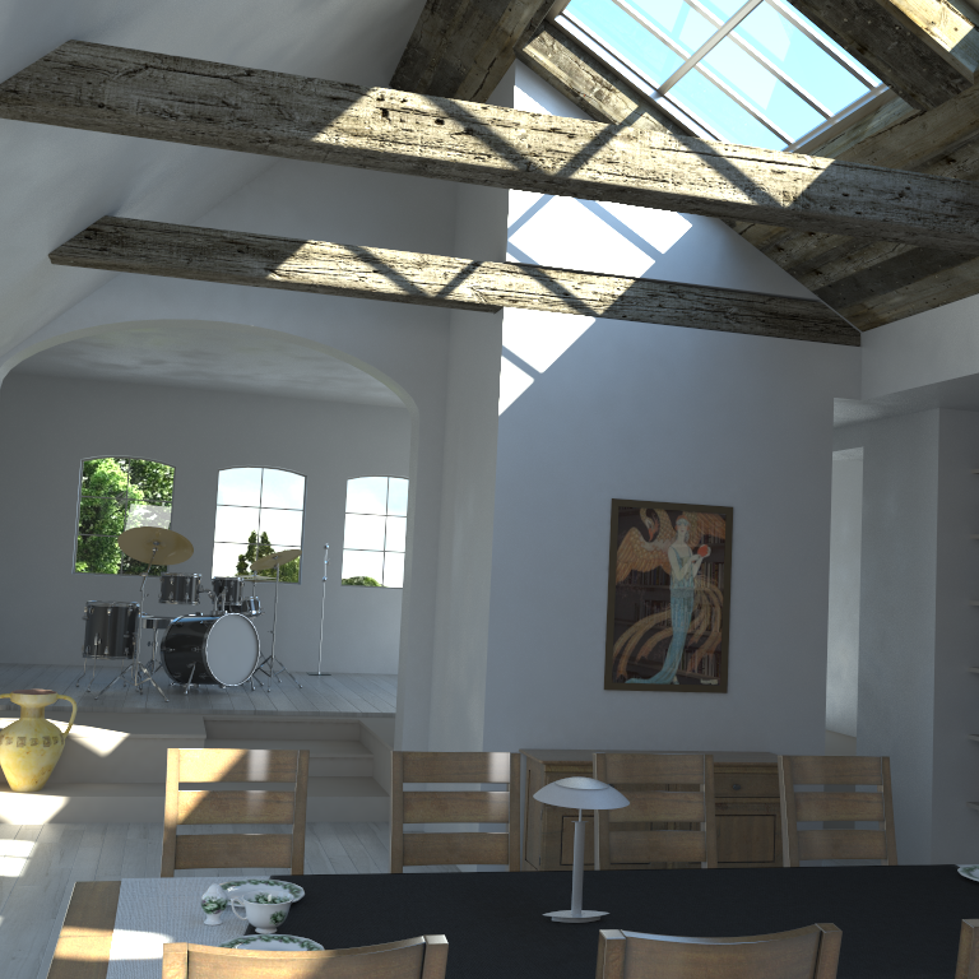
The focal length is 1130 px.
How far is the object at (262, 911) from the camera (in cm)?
271.4
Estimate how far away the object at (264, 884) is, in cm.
297.5
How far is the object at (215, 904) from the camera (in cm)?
276.1
